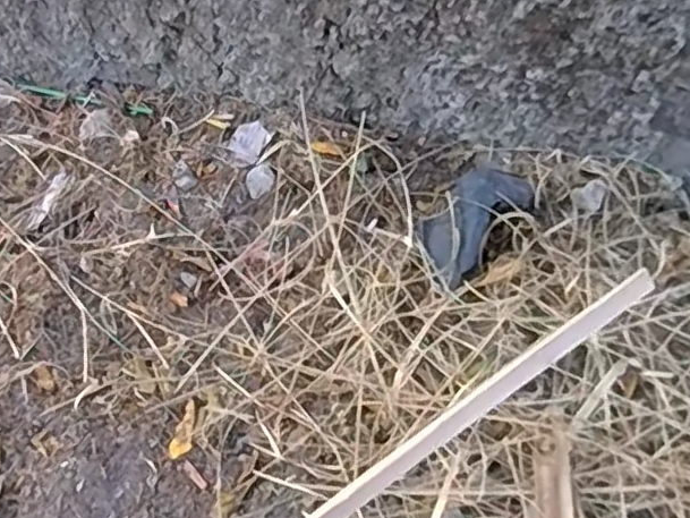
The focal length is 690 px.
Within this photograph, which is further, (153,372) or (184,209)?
(184,209)

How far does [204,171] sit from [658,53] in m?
0.63

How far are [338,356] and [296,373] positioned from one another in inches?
2.35

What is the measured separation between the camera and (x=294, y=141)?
3.395 feet

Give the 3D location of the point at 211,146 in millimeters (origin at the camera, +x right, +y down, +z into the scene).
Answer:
(-209, -174, 1046)

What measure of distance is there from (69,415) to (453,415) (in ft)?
1.97

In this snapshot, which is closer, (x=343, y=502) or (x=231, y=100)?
(x=343, y=502)

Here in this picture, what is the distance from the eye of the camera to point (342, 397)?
903 millimetres

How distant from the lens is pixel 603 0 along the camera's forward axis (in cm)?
91.7

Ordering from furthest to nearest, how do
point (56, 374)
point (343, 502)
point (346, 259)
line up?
point (346, 259) → point (56, 374) → point (343, 502)

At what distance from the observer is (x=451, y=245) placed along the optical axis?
99.4 centimetres

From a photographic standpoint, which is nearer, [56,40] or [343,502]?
[343,502]

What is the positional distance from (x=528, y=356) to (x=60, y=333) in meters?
0.68

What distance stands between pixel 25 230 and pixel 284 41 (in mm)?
475

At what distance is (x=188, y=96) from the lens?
107.9 cm

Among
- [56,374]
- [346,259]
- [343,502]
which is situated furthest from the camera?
[346,259]

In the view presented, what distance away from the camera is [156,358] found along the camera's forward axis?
2.965 ft

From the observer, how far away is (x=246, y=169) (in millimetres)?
1026

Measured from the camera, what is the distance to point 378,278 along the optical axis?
978 mm

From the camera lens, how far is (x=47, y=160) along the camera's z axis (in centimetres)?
104.5

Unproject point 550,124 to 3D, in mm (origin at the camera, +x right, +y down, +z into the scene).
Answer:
(286, -198, 1071)

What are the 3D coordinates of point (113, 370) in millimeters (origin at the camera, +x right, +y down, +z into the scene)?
(-305, 146, 880)

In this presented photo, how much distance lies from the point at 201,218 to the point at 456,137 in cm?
40.7
